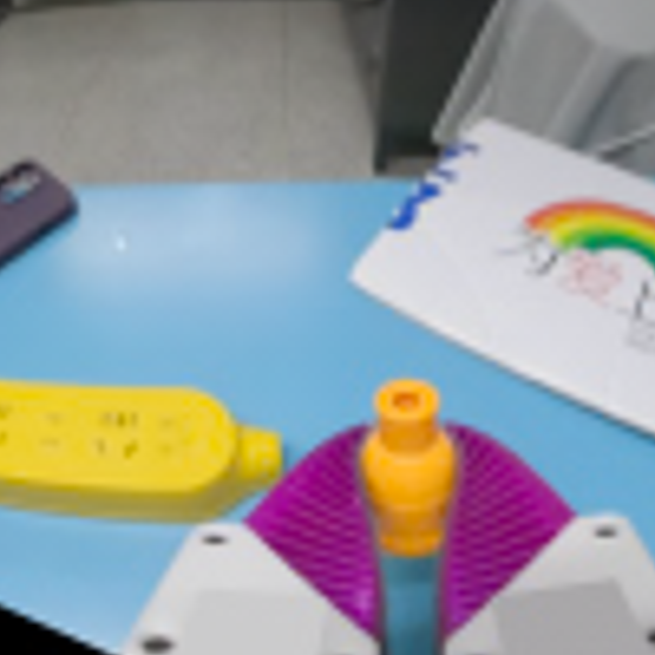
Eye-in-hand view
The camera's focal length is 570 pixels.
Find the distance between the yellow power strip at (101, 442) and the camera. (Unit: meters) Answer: The depth is 0.24 m.
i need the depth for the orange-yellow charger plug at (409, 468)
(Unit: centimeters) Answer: 13 cm from the camera.
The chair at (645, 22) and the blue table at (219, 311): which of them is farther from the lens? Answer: The chair is further away.
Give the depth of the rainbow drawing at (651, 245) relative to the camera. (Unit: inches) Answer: Close to 14 in.
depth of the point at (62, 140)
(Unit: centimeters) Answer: It's roughly 191 cm from the lens.
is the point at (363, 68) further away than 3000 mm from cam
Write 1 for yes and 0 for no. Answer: 0
